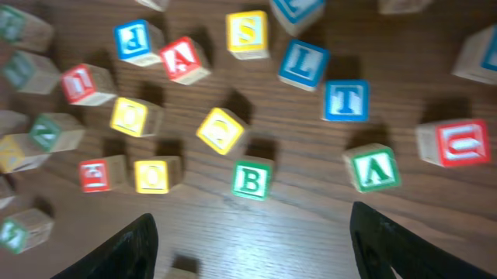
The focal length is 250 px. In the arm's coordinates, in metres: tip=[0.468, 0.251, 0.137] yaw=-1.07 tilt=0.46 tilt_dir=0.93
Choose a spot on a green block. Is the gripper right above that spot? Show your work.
Green block: pixel (252, 170)
Spot straight below the gripper: (277, 175)
Error right in the image ≈ -0.018 m
Error up in the image ≈ 0.007 m
Image right, in the arm's axes = (cos(yaw), sin(yaw)) = (cos(-1.07), sin(-1.07)) = (0.480, -0.877)
Image up, in the arm's axes = (-sin(yaw), cos(yaw)) = (0.877, 0.480)
Move = error right × image right + error up × image up = -0.018 × (0.480, -0.877) + 0.007 × (0.877, 0.480) = (-0.003, 0.019) m
Target = tip + move = (0.468, 0.251) + (-0.003, 0.019) = (0.465, 0.270) m
Length of the move = √((-0.003)² + 0.019²) = 0.019 m
Lined up (within 0.02 m)? 0.019 < 0.02, so yes
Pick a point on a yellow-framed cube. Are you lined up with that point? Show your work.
Yellow-framed cube: pixel (247, 22)
Spot straight below the gripper: (277, 175)
Error right in the image ≈ -0.022 m
Error up in the image ≈ 0.125 m
Image right, in the arm's axes = (cos(yaw), sin(yaw)) = (cos(-1.07), sin(-1.07)) = (0.480, -0.877)
Image up, in the arm's axes = (-sin(yaw), cos(yaw)) = (0.877, 0.480)
Move = error right × image right + error up × image up = -0.022 × (0.480, -0.877) + 0.125 × (0.877, 0.480) = (0.099, 0.079) m
Target = tip + move = (0.468, 0.251) + (0.099, 0.079) = (0.567, 0.330) m
Length of the move = √(0.099² + 0.079²) = 0.127 m
Lined up (within 0.02 m)? 0.127 ≥ 0.02, so no
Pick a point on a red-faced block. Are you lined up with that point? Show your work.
Red-faced block: pixel (453, 139)
Spot straight below the gripper: (277, 175)
Error right in the image ≈ 0.126 m
Error up in the image ≈ 0.034 m
Image right, in the arm's axes = (cos(yaw), sin(yaw)) = (cos(-1.07), sin(-1.07)) = (0.480, -0.877)
Image up, in the arm's axes = (-sin(yaw), cos(yaw)) = (0.877, 0.480)
Move = error right × image right + error up × image up = 0.126 × (0.480, -0.877) + 0.034 × (0.877, 0.480) = (0.090, -0.094) m
Target = tip + move = (0.468, 0.251) + (0.090, -0.094) = (0.558, 0.157) m
Length of the move = √(0.090² + (-0.094)²) = 0.130 m
Lined up (within 0.02 m)? 0.130 ≥ 0.02, so no
